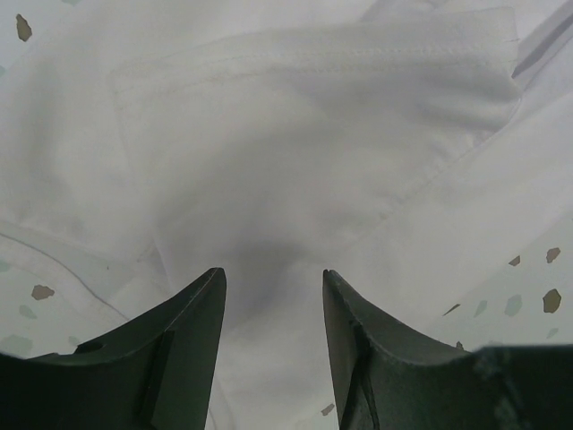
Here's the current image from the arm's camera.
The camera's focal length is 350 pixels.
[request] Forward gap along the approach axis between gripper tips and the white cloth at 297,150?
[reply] The white cloth at 297,150 is 6 cm ahead.
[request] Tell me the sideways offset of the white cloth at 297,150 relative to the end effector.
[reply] That's 1 cm to the right.
